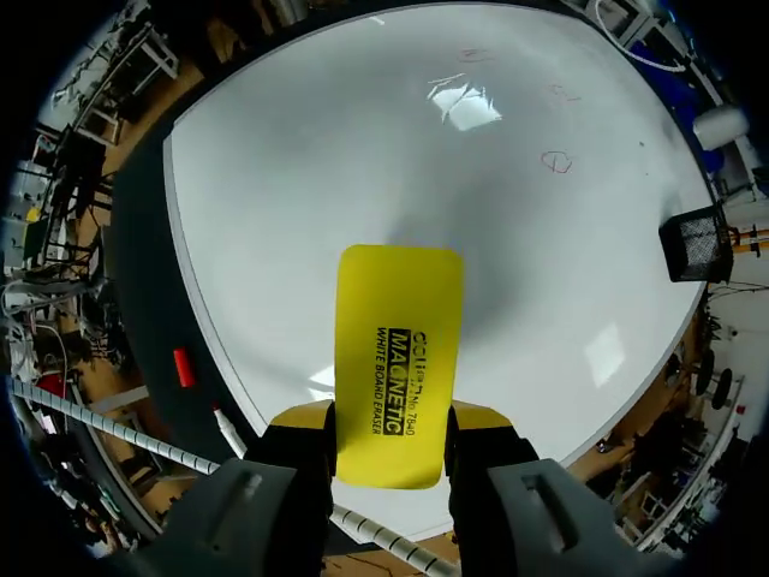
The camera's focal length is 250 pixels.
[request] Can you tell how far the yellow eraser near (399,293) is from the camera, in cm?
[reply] 9.0 centimetres.
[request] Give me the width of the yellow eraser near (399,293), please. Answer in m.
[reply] 0.043 metres.
